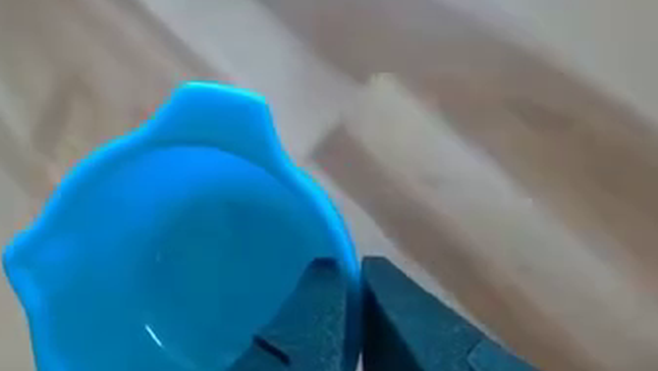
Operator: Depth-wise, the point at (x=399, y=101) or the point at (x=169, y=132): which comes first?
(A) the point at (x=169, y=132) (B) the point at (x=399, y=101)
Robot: (A) the point at (x=169, y=132)
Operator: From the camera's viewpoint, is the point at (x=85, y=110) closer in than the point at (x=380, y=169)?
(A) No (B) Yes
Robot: (A) No
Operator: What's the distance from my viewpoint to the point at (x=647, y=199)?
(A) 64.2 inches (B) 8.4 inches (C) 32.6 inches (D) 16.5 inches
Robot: (B) 8.4 inches
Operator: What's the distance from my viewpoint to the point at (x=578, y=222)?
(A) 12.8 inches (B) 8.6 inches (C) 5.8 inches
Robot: (B) 8.6 inches
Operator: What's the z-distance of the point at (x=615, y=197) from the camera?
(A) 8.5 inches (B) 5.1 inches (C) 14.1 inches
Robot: (A) 8.5 inches
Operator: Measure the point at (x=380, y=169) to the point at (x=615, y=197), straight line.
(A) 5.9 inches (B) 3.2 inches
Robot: (B) 3.2 inches
